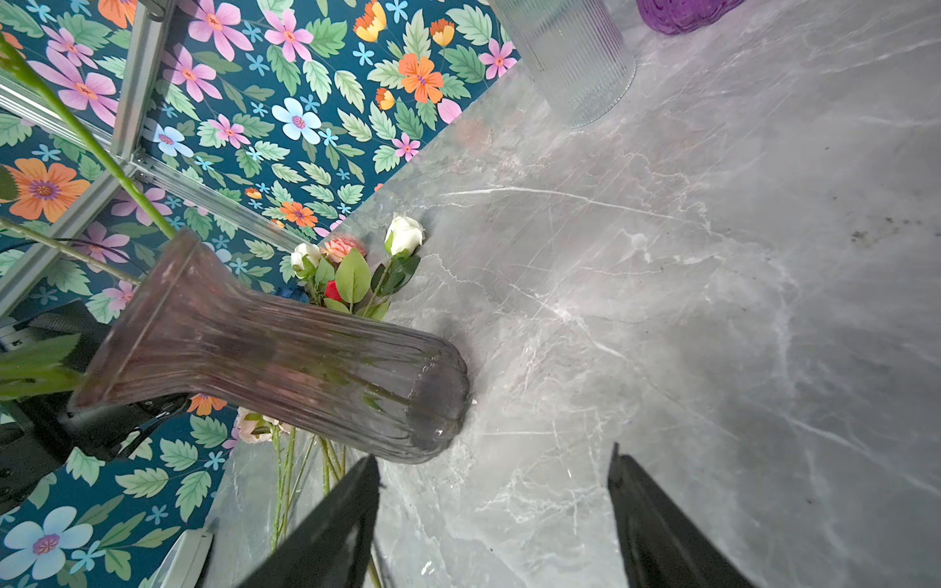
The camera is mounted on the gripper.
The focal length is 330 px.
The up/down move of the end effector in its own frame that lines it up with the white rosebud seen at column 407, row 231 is 5 centimeters down.
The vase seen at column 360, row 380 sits 17 centimeters from the gripper's fingertips.
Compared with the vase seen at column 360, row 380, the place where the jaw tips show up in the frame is lower.
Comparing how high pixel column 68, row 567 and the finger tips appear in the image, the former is lower.
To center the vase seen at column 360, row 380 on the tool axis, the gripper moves 9 centimeters left and 7 centimeters down.
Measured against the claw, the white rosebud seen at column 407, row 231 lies left.
